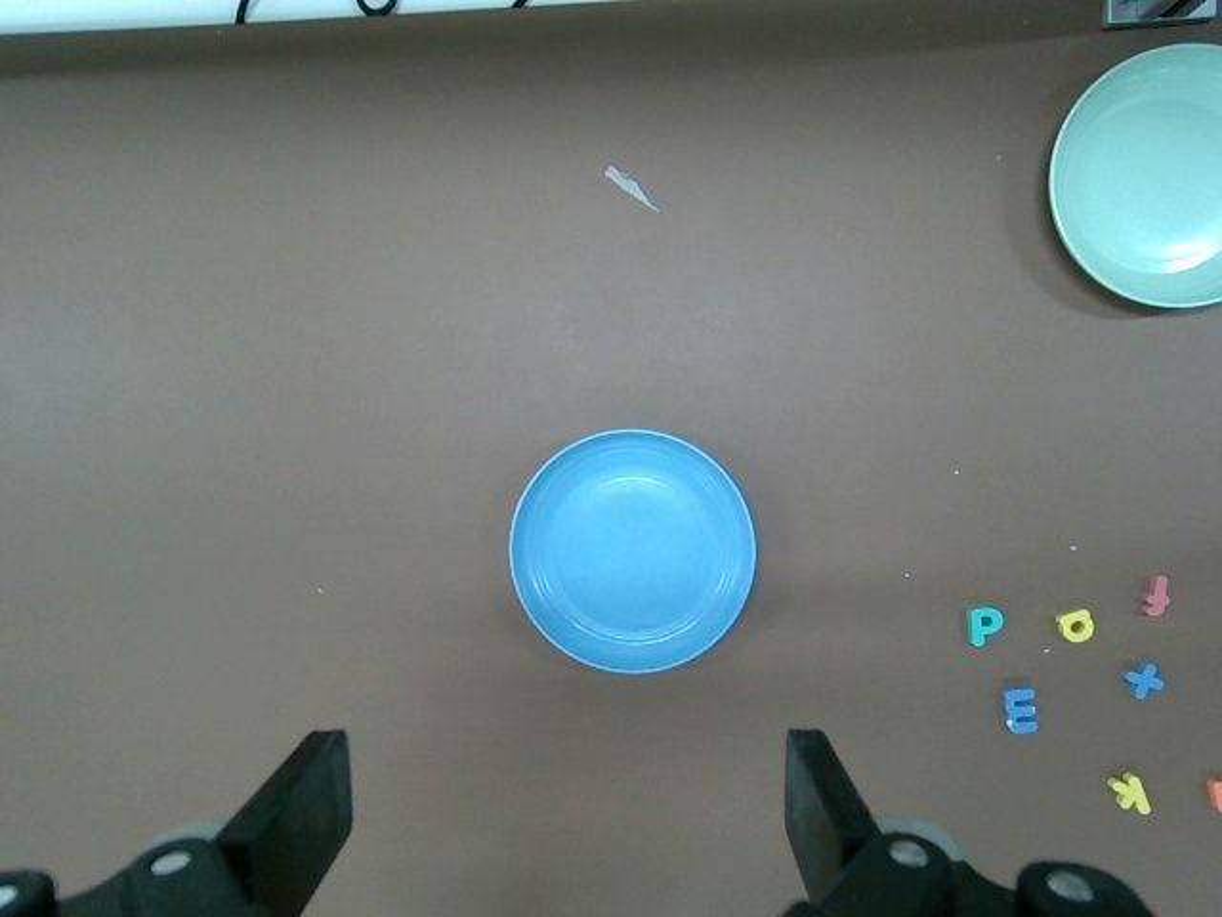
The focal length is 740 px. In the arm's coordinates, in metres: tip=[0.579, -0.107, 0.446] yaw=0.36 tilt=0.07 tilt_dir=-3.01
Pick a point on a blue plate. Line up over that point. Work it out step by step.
Blue plate: pixel (634, 535)
Spot straight below the gripper: (643, 503)
Error right in the picture ≈ -0.008 m
Error up in the picture ≈ -0.026 m
Picture right, in the arm's axes = (cos(yaw), sin(yaw)) = (cos(0.36), sin(0.36)) = (0.936, 0.352)
Picture up, in the arm's axes = (-sin(yaw), cos(yaw)) = (-0.352, 0.936)
Move = error right * picture right + error up * picture up = -0.008 * (0.936, 0.352) + (-0.026) * (-0.352, 0.936) = (0.002, -0.027) m
New position = tip + move = (0.579, -0.107) + (0.002, -0.027) = (0.581, -0.134) m
Distance to move = sqrt(0.002^2 + (-0.027)^2) = 0.027 m
Lined up before moving (within 0.02 m)? 0.027 >= 0.02, so no
